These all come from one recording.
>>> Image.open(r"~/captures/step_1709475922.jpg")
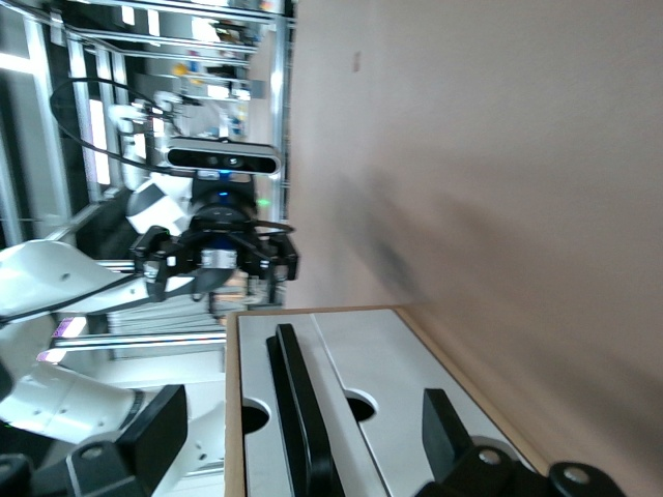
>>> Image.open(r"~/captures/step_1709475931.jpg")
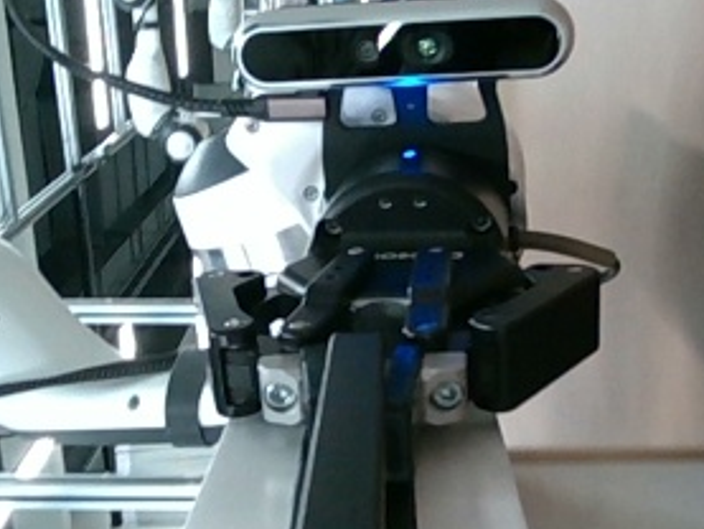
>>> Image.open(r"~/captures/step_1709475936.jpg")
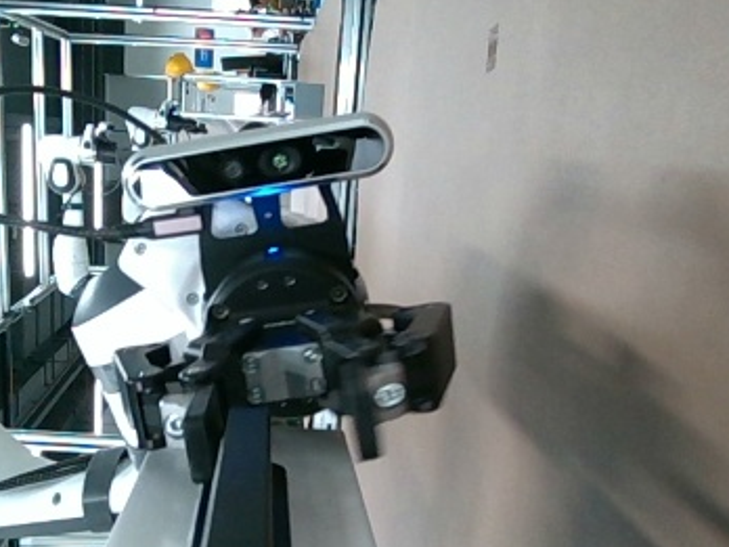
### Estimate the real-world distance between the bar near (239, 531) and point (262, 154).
About 17.2cm, straight-line.

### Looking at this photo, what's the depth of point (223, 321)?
29.1cm.

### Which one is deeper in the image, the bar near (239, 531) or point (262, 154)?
The more distant is point (262, 154).

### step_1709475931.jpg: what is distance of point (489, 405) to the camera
It's roughly 24.6cm from the lens.

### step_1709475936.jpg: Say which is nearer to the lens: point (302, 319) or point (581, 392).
Point (302, 319) is closer.

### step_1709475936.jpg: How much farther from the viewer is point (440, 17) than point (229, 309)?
That's about 47.2cm.

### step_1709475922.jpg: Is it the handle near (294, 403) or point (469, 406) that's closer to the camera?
The closer one is the handle near (294, 403).

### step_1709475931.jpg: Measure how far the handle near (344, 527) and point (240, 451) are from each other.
Approximately 10.0cm.

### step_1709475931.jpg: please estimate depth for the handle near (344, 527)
15.1cm from the camera.

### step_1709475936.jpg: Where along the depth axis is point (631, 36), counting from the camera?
Approximately 37.0cm.

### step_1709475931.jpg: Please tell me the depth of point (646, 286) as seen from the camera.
Maybe 55.3cm.

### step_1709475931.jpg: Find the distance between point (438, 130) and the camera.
Maybe 31.6cm.

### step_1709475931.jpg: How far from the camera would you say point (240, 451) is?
Approximately 24.8cm.

